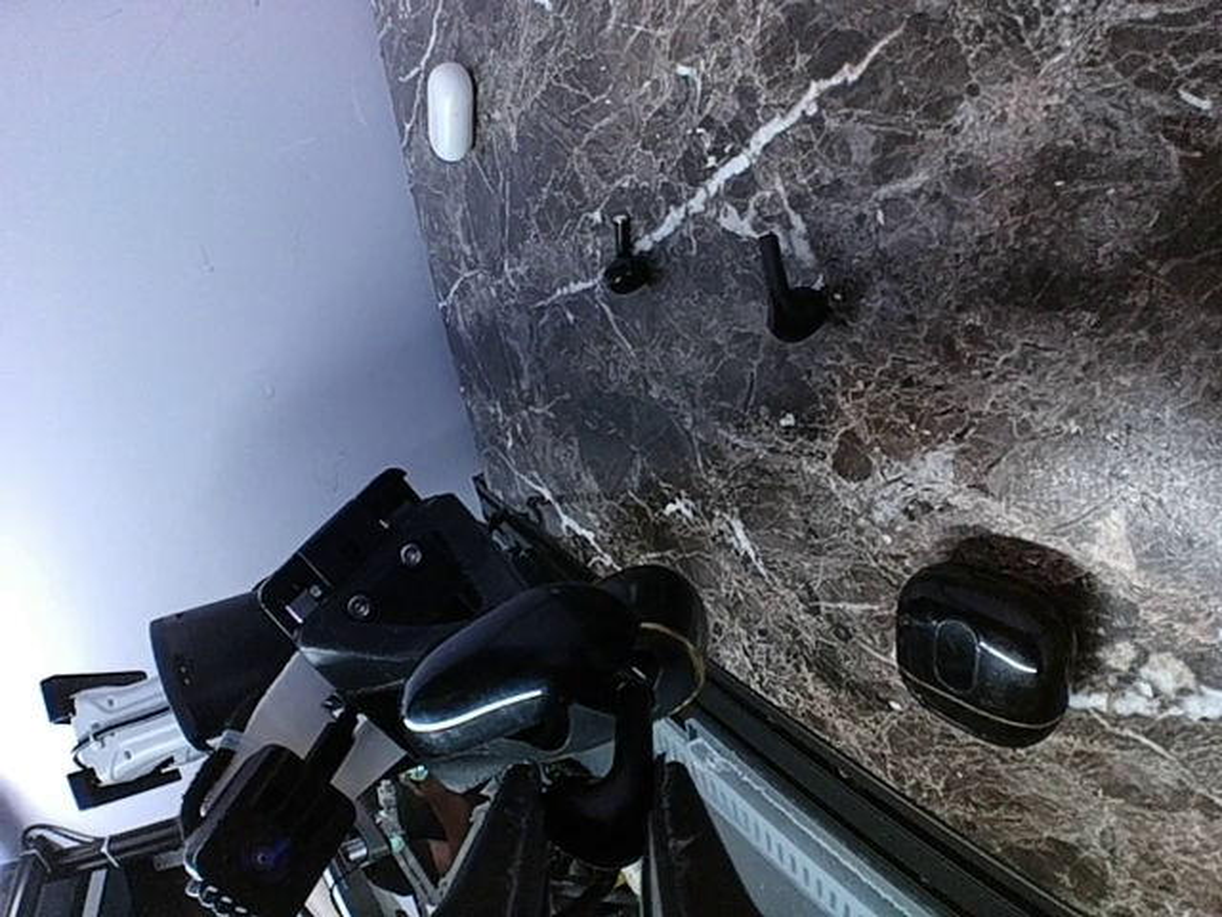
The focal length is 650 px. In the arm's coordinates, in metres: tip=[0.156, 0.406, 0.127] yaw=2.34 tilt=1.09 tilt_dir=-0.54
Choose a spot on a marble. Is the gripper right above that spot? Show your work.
Marble: pixel (990, 172)
Going straight down, the gripper lands at: (1019, 528)
Gap right in the image ≈ -0.037 m
Gap up in the image ≈ 0.076 m
Image right, in the arm's axes = (cos(yaw), sin(yaw)) = (cos(2.34), sin(2.34)) = (-0.696, 0.718)
Image up, in the arm's axes = (-sin(yaw), cos(yaw)) = (-0.718, -0.696)
Move = gap right × image right + gap up × image up = -0.037 × (-0.696, 0.718) + 0.076 × (-0.718, -0.696) = (-0.029, -0.079) m
New position = tip + move = (0.156, 0.406) + (-0.029, -0.079) = (0.127, 0.327) m
Length of the move = √((-0.029)² + (-0.079)²) = 0.084 m
Lined up (within 0.02 m)? 0.084 ≥ 0.02, so no
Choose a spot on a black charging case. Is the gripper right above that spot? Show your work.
Black charging case: pixel (982, 639)
Going straight down, the gripper lands at: (1019, 528)
Gap right in the image ≈ 0.012 m, after correcting for the viewing angle (in raw pixels, the point is left of the landing spot)
Gap up in the image ≈ -0.015 m
Image right, in the arm's axes = (cos(yaw), sin(yaw)) = (cos(2.34), sin(2.34)) = (-0.696, 0.718)
Image up, in the arm's axes = (-sin(yaw), cos(yaw)) = (-0.718, -0.696)
Move = gap right × image right + gap up × image up = 0.012 × (-0.696, 0.718) + (-0.015) × (-0.718, -0.696) = (0.002, 0.019) m
New position = tip + move = (0.156, 0.406) + (0.002, 0.019) = (0.158, 0.425) m
Length of the move = √(0.002² + 0.019²) = 0.019 m
Lined up (within 0.02 m)? 0.019 < 0.02, so yes
